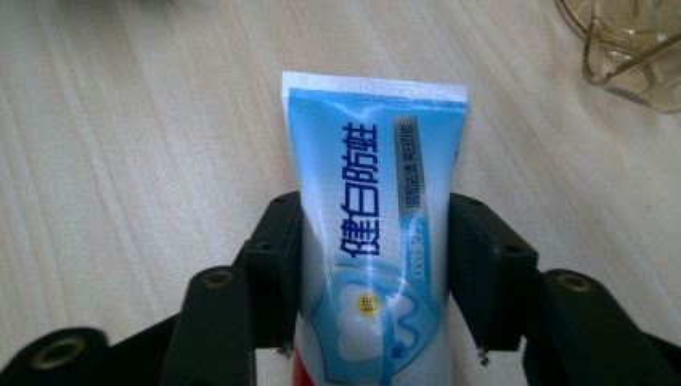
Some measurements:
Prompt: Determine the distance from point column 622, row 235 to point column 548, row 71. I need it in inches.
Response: 2.4

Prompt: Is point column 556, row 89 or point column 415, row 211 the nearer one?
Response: point column 415, row 211

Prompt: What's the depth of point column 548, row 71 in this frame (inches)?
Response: 4.8

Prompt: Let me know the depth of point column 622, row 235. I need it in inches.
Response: 4.4

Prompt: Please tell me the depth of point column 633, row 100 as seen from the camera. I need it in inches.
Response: 4.0

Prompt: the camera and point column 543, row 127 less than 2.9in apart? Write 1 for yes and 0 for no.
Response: 0

